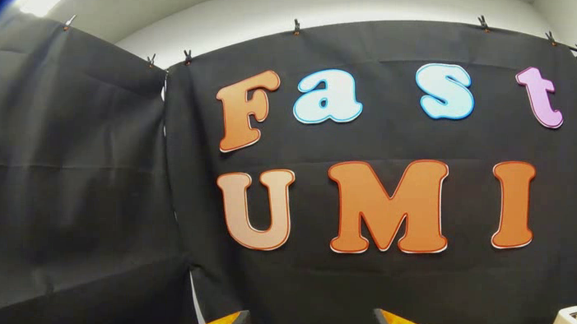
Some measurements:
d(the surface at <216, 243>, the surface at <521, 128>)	52 in.
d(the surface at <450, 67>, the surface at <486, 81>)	5 in.
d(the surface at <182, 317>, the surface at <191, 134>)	38 in.
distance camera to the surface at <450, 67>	29 in.
